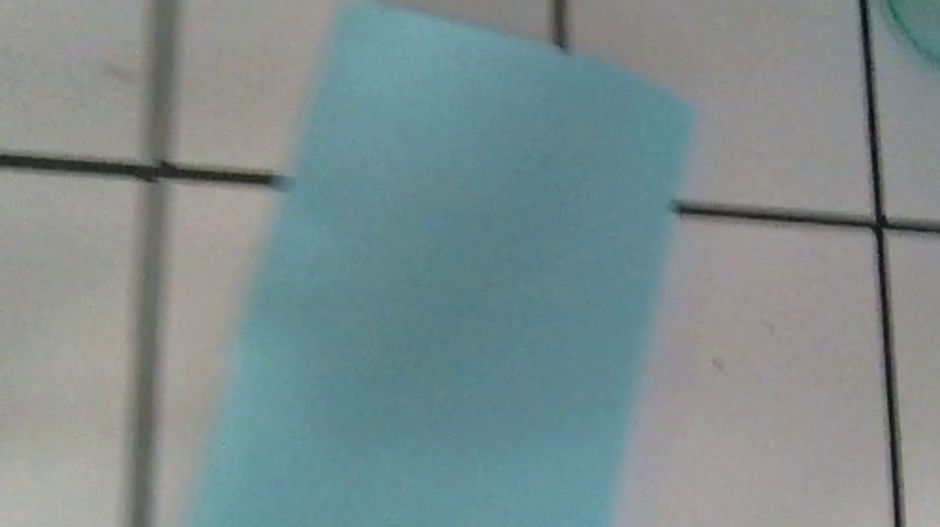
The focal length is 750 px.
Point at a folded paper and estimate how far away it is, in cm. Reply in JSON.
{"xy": [451, 415], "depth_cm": 18.5}
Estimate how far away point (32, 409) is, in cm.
16.3
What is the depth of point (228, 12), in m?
0.183
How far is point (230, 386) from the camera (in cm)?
17.3
